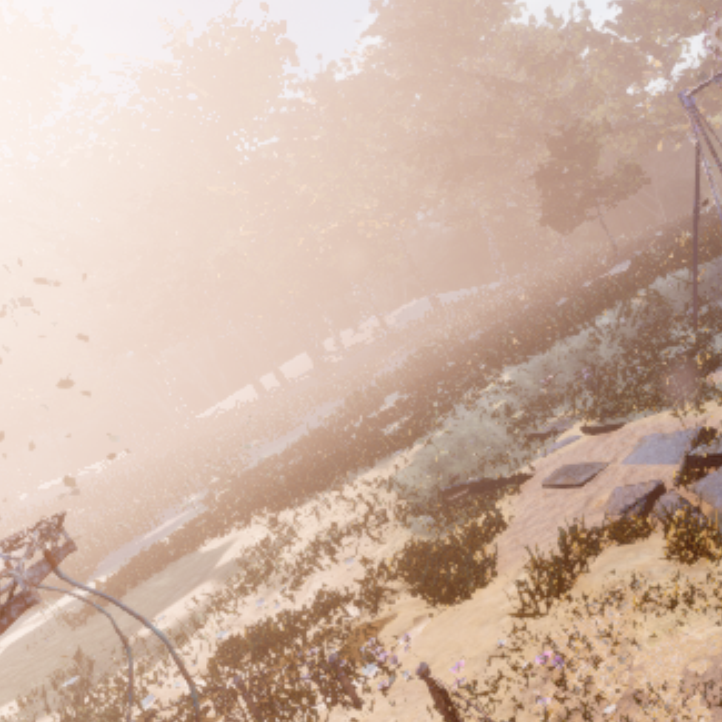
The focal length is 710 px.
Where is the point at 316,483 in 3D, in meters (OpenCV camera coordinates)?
(-1.08, 3.55, 21.97)

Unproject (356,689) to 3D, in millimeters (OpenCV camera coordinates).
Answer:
(56, 4404, 10093)

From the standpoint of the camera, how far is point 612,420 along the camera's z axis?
1606cm

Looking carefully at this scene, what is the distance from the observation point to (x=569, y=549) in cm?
1019

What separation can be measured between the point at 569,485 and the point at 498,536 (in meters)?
1.68

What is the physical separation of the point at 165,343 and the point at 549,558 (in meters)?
55.1

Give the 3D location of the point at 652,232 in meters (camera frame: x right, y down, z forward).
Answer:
(22.41, -9.87, 50.82)

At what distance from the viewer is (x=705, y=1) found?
4704 centimetres

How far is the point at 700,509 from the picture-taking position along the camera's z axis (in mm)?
8893

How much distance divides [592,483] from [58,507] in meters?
44.6

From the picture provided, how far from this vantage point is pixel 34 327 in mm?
86376

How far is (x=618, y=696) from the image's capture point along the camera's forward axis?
6.58m

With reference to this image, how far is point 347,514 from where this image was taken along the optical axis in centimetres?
1782

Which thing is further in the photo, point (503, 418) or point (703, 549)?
point (503, 418)

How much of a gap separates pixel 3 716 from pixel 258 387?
4689 cm

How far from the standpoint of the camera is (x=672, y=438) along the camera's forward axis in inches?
498

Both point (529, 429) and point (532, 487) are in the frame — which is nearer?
point (532, 487)

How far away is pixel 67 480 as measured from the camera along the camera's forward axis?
22122 mm

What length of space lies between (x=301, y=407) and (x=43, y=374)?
23.2 m

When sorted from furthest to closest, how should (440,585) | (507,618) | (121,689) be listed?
(121,689), (440,585), (507,618)

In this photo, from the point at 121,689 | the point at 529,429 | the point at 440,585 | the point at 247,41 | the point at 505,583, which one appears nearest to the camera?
the point at 505,583

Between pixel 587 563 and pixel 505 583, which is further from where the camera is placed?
pixel 505 583

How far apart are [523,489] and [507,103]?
42.4 metres
